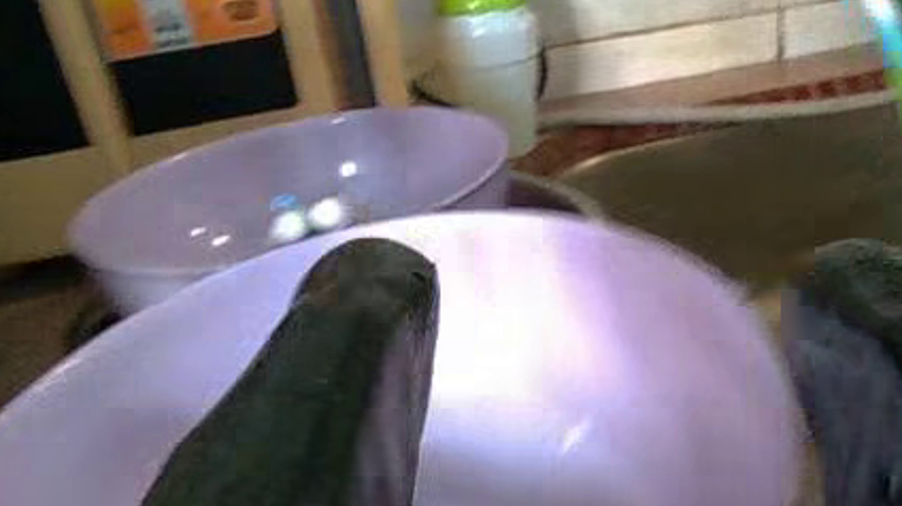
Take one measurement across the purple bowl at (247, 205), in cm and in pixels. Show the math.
Real span ≈ 14.4 cm
Endpoints: (77, 255), (502, 133)
Span in pixels = √((502 − 77)² + (255 − 133)²) = 442 px
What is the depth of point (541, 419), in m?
0.203
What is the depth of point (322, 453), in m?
0.062
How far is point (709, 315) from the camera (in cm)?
16.9
